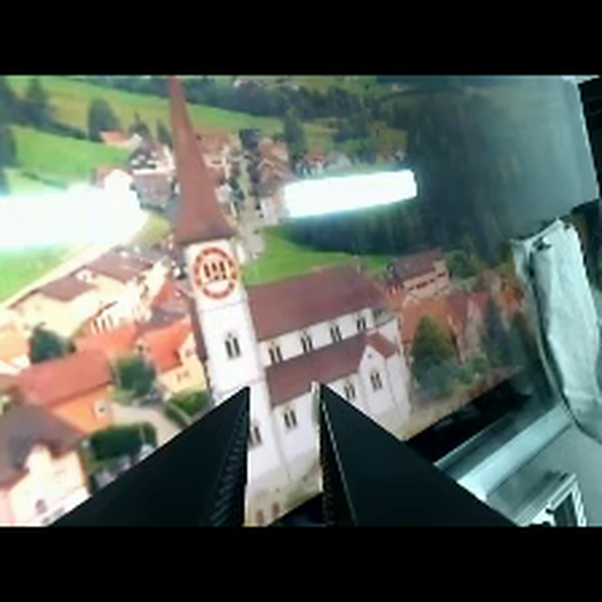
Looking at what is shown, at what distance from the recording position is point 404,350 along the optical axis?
0.683 metres

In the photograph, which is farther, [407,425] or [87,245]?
[407,425]

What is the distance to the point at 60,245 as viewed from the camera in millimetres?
435

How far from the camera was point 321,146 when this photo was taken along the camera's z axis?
62.3 centimetres

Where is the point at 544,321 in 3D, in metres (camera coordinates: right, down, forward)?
(0.365, 0.014, 0.894)

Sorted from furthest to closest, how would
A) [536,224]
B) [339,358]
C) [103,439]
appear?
1. [536,224]
2. [339,358]
3. [103,439]

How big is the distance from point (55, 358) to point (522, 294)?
65.8 centimetres

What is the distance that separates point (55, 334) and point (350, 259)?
12.23 inches

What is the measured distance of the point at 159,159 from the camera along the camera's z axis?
0.496 meters

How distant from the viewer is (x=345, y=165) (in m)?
0.645

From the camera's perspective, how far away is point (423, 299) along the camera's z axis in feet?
2.343

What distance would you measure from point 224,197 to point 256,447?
0.683 ft

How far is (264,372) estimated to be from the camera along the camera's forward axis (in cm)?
54.6

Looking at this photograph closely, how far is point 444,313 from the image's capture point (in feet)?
2.431

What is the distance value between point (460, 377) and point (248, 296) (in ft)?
1.079

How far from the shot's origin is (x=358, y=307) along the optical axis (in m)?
0.638

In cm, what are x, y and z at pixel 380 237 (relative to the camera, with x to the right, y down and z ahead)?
(10.4, -7.7, 67.3)

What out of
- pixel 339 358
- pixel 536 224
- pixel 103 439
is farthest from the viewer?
pixel 536 224

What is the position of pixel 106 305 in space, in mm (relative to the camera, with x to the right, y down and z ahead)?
(-122, -4, 452)

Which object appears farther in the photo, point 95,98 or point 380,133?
point 380,133

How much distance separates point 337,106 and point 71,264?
337 millimetres

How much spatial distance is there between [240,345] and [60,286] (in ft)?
0.519

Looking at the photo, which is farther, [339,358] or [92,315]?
[339,358]
